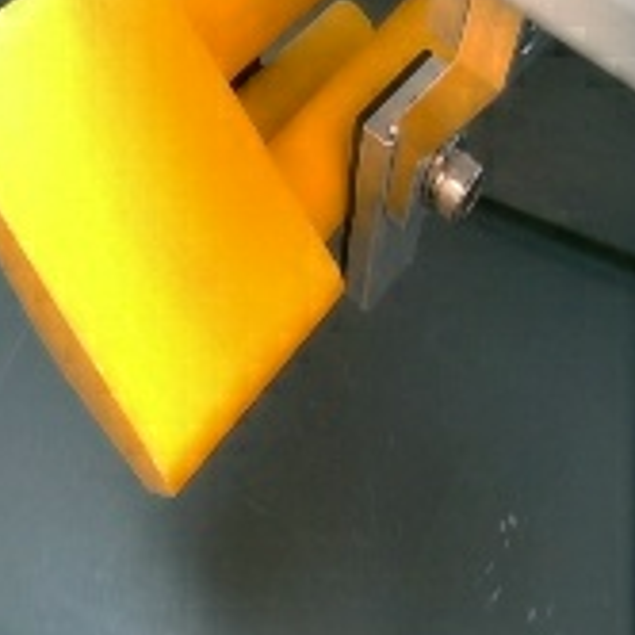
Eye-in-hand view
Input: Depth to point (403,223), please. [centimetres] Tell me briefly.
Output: I'd say 12.3 centimeters.
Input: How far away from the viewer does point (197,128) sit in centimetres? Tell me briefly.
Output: Roughly 10.4 centimeters from the viewpoint.
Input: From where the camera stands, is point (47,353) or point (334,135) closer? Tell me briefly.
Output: Point (334,135), I think.
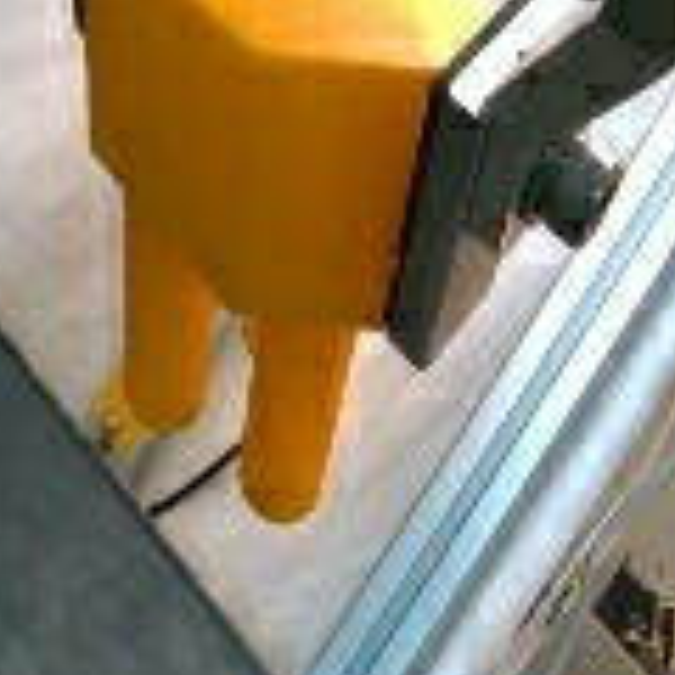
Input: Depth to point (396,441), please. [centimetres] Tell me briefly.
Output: I'd say 52.6 centimeters.
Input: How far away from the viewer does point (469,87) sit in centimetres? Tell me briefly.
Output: Roughly 10.8 centimeters from the viewpoint.
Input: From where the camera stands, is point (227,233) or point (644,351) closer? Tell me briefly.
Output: Point (227,233), I think.
